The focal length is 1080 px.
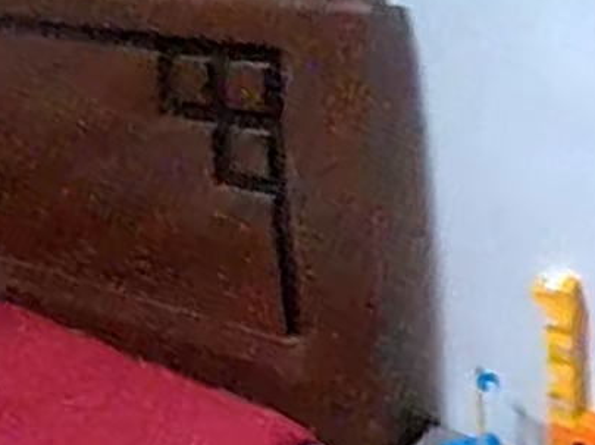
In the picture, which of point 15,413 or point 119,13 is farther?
point 15,413

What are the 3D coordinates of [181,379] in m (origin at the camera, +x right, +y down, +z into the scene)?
(-0.169, 0.229, 1.586)

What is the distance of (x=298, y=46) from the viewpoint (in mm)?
1322

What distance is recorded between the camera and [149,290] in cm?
145.2

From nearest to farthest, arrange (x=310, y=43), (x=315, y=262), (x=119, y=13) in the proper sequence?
1. (x=119, y=13)
2. (x=310, y=43)
3. (x=315, y=262)

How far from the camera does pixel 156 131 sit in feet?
4.343

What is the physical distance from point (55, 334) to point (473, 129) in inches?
25.46

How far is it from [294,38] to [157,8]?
196mm

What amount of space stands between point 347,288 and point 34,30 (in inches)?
22.74

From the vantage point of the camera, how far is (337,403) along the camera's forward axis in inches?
60.54

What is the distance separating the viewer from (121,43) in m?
1.212

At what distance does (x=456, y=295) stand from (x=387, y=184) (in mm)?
180

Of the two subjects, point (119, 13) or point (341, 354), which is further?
point (341, 354)

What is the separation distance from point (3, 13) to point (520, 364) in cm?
84.0

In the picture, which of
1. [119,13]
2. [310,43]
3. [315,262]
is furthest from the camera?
[315,262]

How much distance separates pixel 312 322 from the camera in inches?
59.19

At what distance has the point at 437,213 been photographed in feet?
4.769

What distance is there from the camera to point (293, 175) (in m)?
1.396

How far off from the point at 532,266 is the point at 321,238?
11.37 inches

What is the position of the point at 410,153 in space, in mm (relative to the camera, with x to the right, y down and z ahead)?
(153, -94, 1455)

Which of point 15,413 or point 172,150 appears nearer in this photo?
point 172,150

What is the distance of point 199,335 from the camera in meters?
1.498

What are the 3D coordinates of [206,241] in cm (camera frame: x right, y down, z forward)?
(-12.0, 2.5, 141.8)
